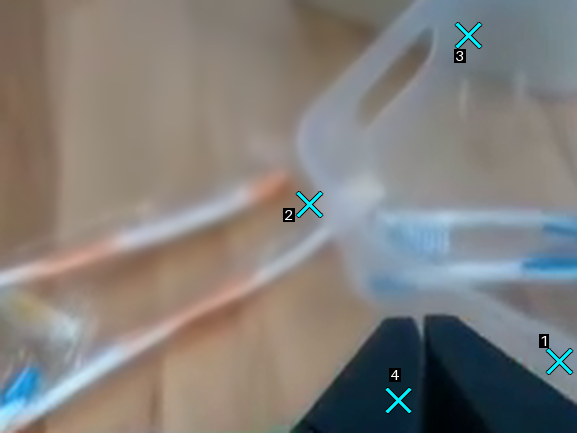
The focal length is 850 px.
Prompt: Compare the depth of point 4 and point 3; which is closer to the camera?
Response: For point 4 versus point 3, closer to the camera is point 4.

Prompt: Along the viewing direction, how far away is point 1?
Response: The estimated depth of point 1 from the camera is 27.1 cm.

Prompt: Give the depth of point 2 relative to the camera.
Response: Looking through the camera, point 2 is about 36.3 cm away.

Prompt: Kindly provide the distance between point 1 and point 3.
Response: In the real scene, point 1 and point 3 are separated by 14.8 cm, point to point.

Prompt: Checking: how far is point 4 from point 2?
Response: The straight-line distance between point 4 and point 2 is 28.5 cm.

